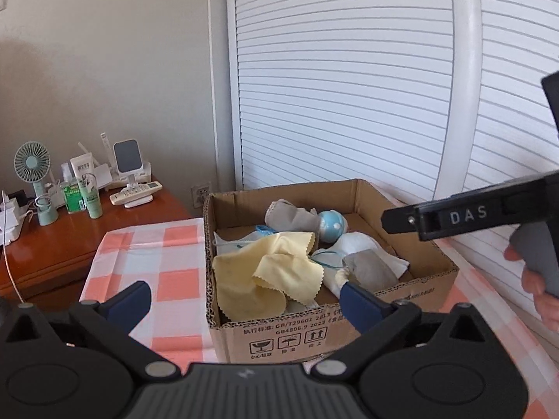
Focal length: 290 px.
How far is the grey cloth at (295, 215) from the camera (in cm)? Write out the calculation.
Real size: about 7.6 cm
Edge pixels: (265, 215), (318, 216)
Apparent size = sqrt((318 - 265)^2 + (216 - 215)^2) = 53 px
Depth = focal length * real size / apparent size = 290 * 7.6 / 53 = 41.6 cm
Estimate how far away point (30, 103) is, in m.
0.63
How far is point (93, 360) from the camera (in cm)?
5.5
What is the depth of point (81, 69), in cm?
68.6
